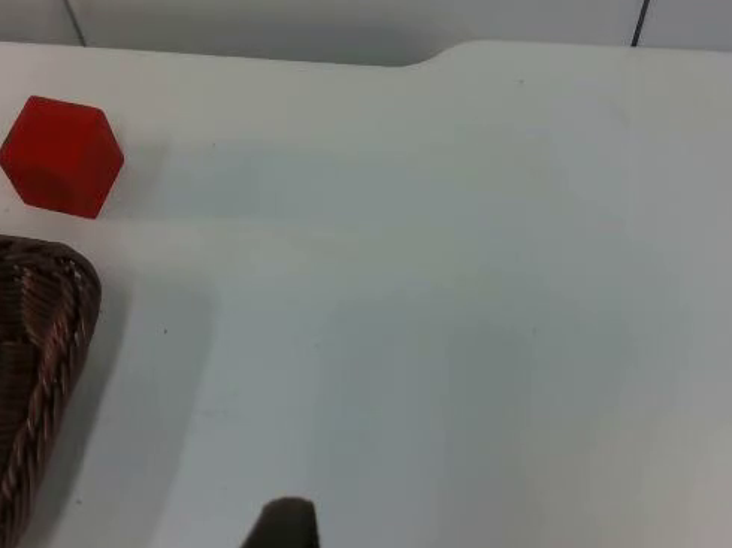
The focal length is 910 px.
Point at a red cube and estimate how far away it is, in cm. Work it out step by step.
Position in the image: (61, 159)
Edge pixels: (37, 206), (85, 107)
Apparent span = sqrt((85 - 37)^2 + (206 - 107)^2) = 110 px
True span ≈ 7.0 cm
Depth = focal length * true span / apparent span = 910 * 7.0 / 110 = 57.9 cm
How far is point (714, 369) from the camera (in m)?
0.500
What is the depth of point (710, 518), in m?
0.460
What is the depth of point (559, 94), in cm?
60.3
